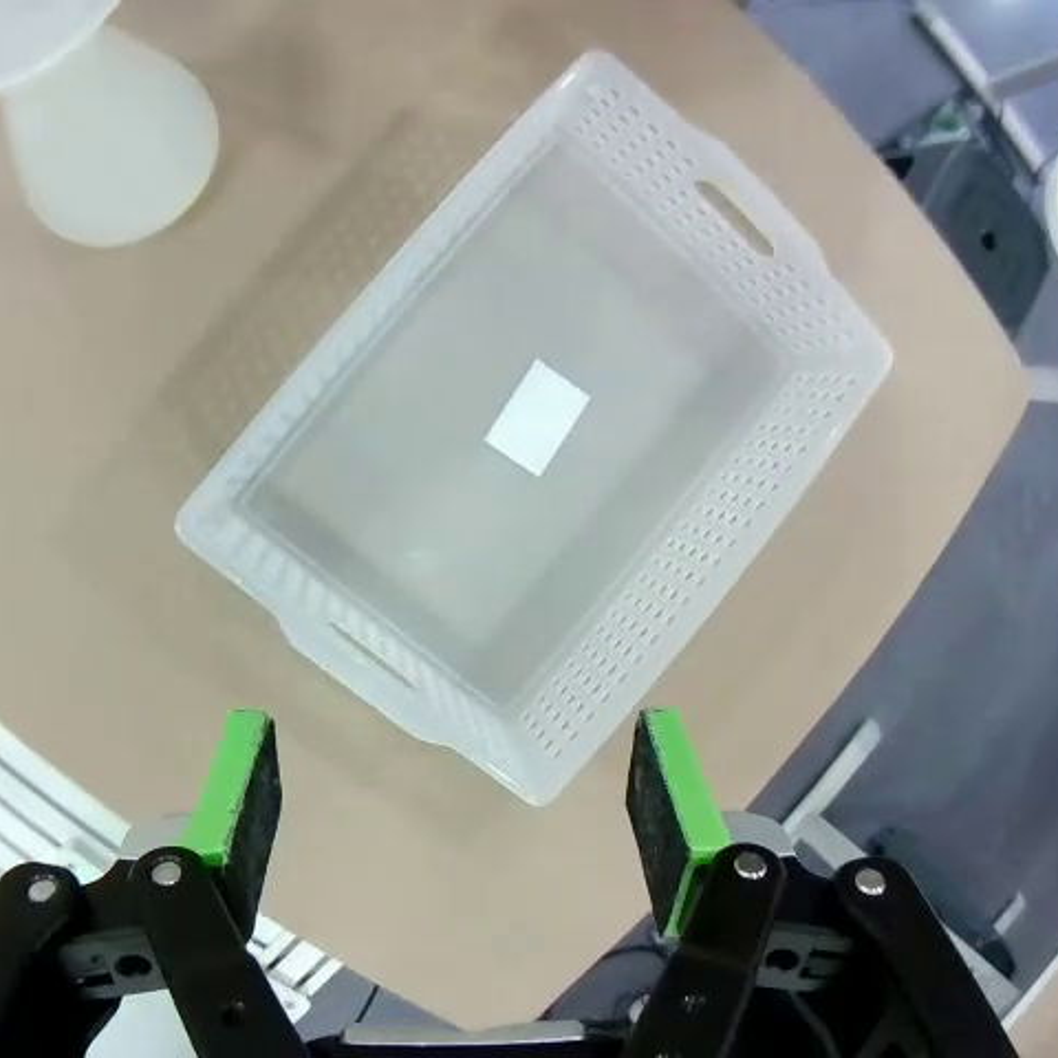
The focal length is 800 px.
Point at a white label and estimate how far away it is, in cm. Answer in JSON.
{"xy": [536, 417], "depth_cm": 41.5}
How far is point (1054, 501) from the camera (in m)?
1.47
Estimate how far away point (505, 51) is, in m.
0.39
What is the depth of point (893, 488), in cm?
45.6
